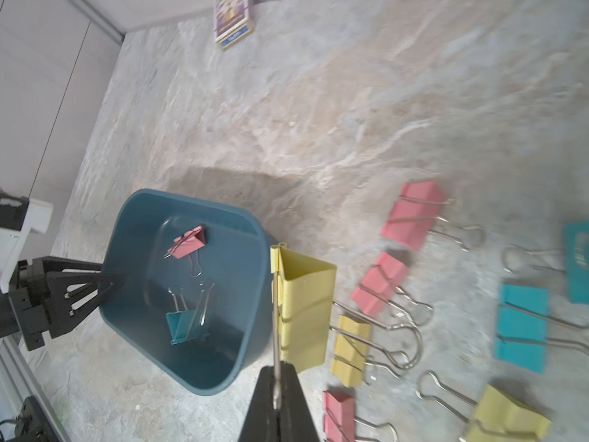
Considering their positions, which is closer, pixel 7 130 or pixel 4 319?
pixel 4 319

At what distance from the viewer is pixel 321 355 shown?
115mm

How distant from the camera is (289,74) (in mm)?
330

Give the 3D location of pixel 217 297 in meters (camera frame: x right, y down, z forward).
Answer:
(-0.097, 0.090, 0.298)

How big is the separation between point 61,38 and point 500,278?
0.86 meters

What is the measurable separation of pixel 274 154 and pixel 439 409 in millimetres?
279

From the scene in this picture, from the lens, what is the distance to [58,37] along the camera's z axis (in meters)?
0.53

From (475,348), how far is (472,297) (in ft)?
0.12

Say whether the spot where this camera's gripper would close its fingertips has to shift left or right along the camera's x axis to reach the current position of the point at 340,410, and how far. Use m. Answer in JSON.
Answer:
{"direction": "right", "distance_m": 0.045}

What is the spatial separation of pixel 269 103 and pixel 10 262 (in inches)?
12.98

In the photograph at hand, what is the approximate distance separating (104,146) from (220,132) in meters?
0.33

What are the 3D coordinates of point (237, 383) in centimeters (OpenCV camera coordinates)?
(-6.4, 16.9, 26.5)

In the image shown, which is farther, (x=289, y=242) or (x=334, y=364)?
(x=289, y=242)

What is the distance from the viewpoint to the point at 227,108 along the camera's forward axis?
1.201 feet

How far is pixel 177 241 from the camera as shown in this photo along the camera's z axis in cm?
33.1

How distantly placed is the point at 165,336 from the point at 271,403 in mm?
272

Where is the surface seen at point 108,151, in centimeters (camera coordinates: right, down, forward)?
(-38.9, -13.4, 49.3)

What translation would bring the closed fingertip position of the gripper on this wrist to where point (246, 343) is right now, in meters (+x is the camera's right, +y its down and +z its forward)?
(-0.034, 0.040, 0.107)

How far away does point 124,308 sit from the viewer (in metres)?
0.31

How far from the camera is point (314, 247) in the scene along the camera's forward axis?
26.4 cm

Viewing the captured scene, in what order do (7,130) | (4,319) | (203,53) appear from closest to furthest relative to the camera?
(4,319) < (203,53) < (7,130)

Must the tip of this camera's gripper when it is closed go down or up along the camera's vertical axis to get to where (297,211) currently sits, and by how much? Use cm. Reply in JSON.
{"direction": "up", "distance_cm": 6.4}

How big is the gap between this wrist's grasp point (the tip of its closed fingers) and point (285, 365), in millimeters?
7

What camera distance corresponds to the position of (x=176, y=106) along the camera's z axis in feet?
1.39

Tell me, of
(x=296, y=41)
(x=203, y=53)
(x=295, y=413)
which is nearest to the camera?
(x=295, y=413)

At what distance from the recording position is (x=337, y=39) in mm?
310
